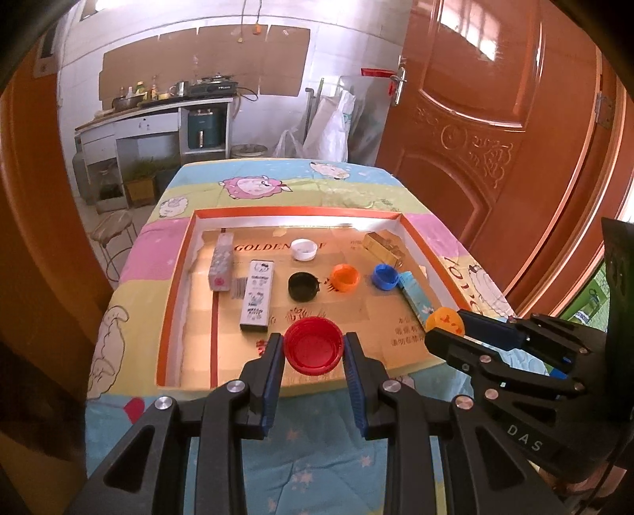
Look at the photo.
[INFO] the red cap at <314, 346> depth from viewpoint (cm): 12.1
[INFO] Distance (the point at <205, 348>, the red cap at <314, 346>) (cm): 11.7
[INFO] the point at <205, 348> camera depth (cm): 18.7
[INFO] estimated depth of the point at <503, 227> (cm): 49.5
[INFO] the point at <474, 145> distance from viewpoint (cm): 52.4
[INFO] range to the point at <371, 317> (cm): 23.7
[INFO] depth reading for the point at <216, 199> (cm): 36.7
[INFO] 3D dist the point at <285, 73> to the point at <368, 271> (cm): 199.8
